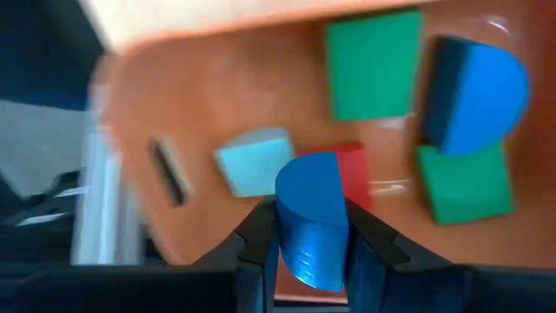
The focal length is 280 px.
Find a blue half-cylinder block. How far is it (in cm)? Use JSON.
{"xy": [479, 83], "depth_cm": 9.1}
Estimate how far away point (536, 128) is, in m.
0.113
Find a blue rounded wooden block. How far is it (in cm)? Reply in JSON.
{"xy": [314, 226], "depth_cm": 7.9}
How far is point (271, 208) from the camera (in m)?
0.093
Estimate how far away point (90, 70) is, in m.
0.147
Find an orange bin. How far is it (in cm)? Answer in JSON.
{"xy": [211, 83], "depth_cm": 13.5}
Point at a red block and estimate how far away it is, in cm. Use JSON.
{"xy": [350, 153], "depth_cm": 11.9}
